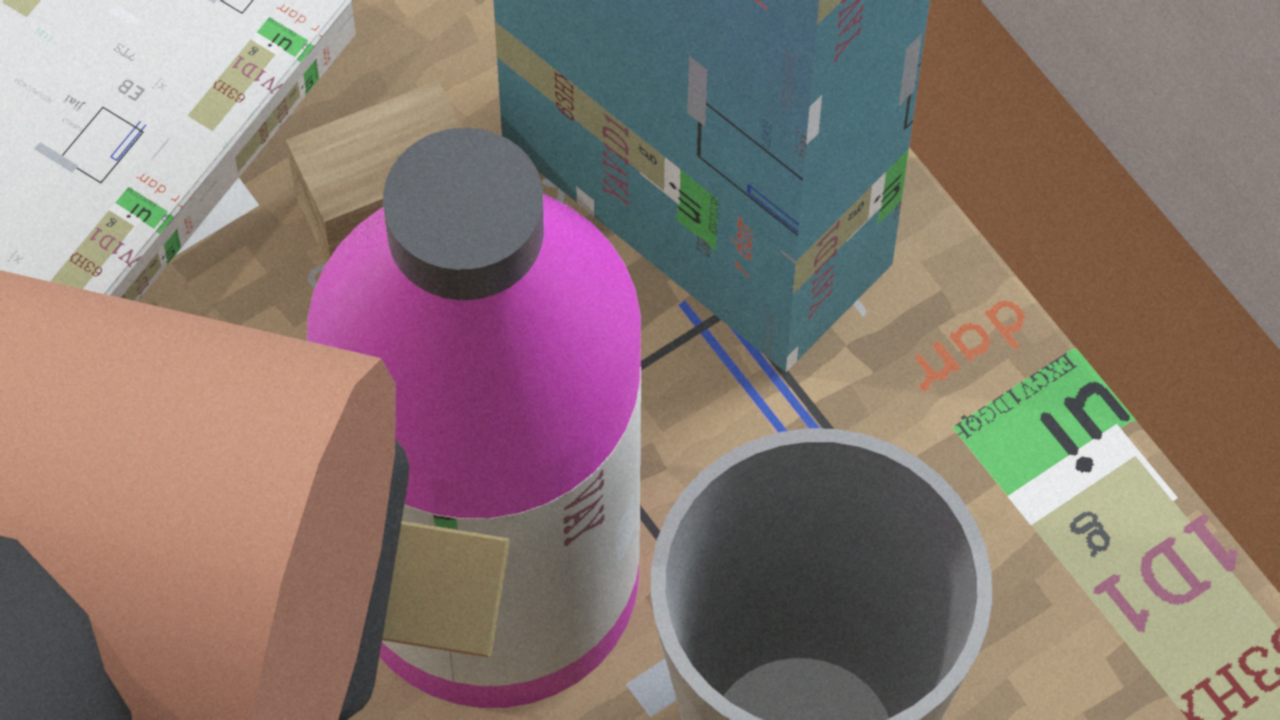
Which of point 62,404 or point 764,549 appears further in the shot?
point 764,549

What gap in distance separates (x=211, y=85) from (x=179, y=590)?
0.439 metres

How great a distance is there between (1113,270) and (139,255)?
2.807ft

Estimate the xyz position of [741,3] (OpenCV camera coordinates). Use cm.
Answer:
(2.1, -7.2, 76.5)

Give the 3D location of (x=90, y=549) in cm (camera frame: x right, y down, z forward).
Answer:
(-7.0, 2.4, 48.2)

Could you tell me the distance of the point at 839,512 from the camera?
0.799 meters

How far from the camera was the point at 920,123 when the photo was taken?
171.0 cm

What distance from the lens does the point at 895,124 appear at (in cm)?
83.3

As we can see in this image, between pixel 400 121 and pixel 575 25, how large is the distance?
0.072 metres

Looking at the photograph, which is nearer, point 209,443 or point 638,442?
point 209,443

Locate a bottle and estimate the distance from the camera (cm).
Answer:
(503,400), 73.0 cm

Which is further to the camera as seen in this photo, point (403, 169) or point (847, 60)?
point (847, 60)

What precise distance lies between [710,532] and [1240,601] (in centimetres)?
15.0

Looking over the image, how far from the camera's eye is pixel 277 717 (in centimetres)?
49.9

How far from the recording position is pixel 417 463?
740 millimetres

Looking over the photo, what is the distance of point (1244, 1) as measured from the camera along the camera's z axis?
1506 millimetres

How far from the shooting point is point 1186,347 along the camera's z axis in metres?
1.662

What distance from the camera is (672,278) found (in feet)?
2.961
